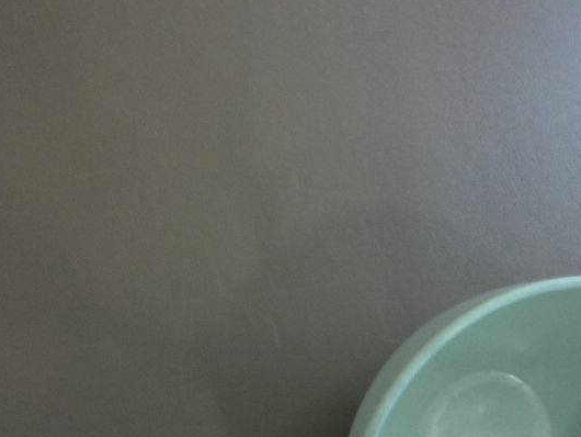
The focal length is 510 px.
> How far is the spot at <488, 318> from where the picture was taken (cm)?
16.9 cm, roughly.
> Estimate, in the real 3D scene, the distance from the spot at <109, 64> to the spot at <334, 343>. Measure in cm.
I'd say 13.4 cm.
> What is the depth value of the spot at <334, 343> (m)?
Somewhere near 0.195 m.
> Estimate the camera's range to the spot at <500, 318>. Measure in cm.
Around 16.9 cm.
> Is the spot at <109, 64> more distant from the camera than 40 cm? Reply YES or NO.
NO
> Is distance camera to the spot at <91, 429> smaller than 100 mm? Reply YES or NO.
NO
